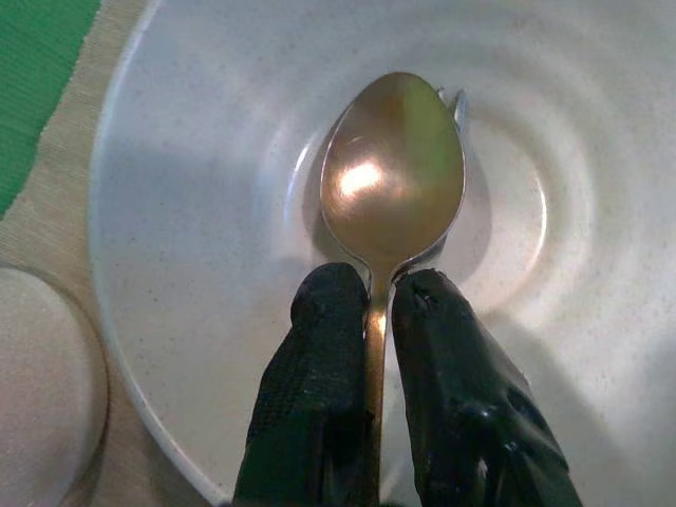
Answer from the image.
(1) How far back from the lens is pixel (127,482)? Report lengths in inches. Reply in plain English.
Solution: The distance from the camera to pixel (127,482) is 7.1 in.
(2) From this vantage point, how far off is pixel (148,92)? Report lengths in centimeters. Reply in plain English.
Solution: The distance from the camera to pixel (148,92) is 11.6 cm.
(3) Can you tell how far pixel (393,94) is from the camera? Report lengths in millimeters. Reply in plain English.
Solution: Pixel (393,94) has a depth from the camera of 122 mm.
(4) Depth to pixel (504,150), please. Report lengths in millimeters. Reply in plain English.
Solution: From the viewpoint of this photo, pixel (504,150) is 125 mm away.
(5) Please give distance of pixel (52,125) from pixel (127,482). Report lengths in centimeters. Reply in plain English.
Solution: From pixel (52,125) to pixel (127,482) it is 16.6 cm.
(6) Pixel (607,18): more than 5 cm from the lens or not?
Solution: Yep
